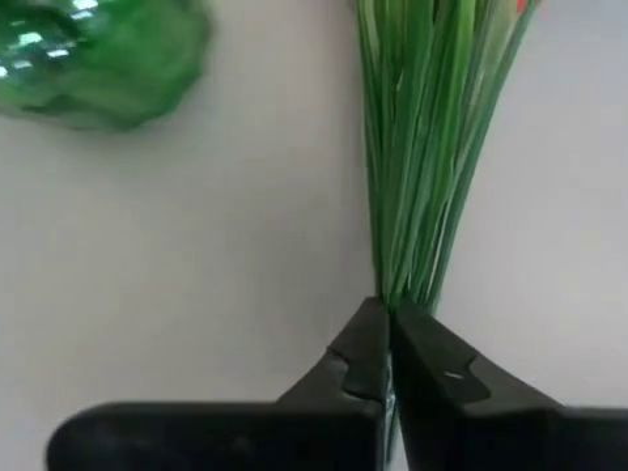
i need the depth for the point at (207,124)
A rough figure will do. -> 12 centimeters
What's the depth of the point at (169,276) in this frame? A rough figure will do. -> 13 centimeters
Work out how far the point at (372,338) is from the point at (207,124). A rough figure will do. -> 8 centimeters
